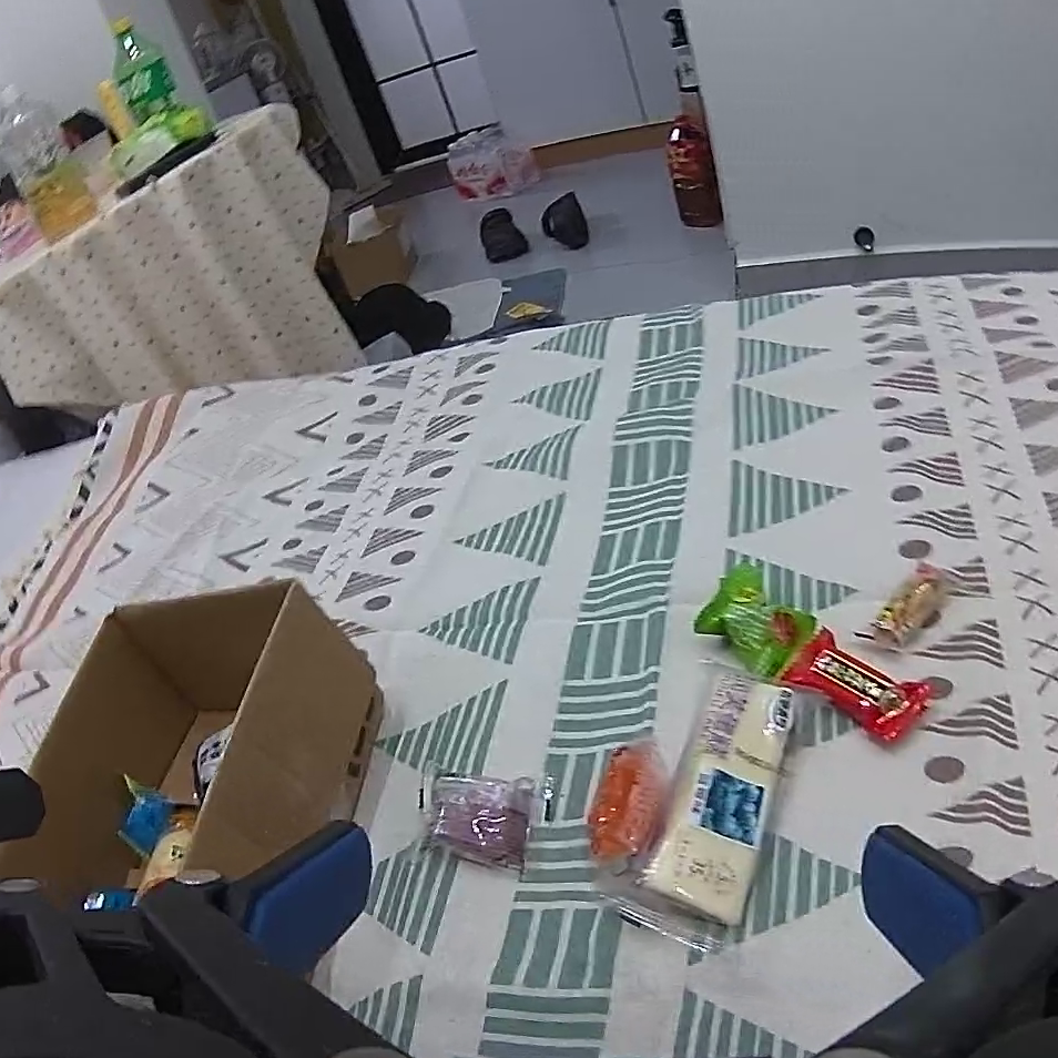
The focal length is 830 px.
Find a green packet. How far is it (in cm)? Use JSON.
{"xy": [748, 612], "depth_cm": 39.8}
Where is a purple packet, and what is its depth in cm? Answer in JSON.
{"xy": [481, 817], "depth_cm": 35.8}
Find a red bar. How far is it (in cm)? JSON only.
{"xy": [858, 684], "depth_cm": 36.7}
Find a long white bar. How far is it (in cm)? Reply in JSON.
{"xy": [720, 801], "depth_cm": 32.9}
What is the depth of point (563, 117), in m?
2.401
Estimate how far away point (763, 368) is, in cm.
58.6
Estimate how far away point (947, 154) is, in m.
1.289
